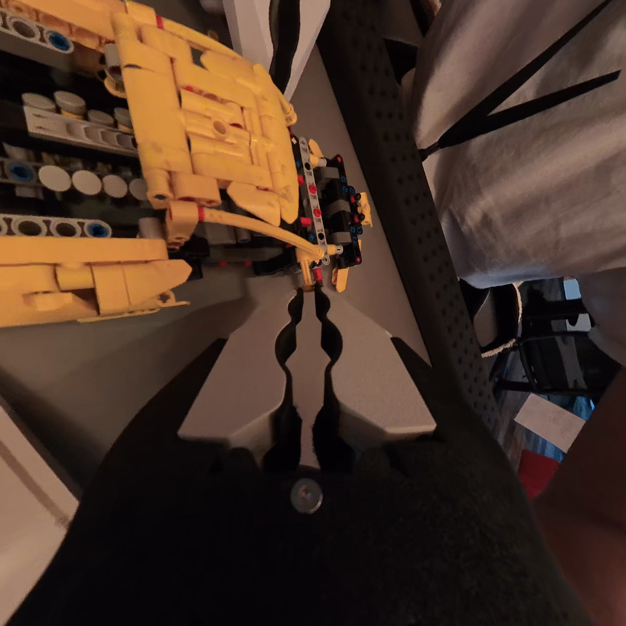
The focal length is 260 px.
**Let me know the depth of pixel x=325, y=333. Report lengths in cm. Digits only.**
10.7

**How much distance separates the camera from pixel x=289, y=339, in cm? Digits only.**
10.1

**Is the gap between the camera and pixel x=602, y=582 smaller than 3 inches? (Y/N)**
N

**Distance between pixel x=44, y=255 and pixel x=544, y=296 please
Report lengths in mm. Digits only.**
3310

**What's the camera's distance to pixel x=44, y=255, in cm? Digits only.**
7.7

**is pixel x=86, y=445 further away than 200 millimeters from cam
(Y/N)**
N

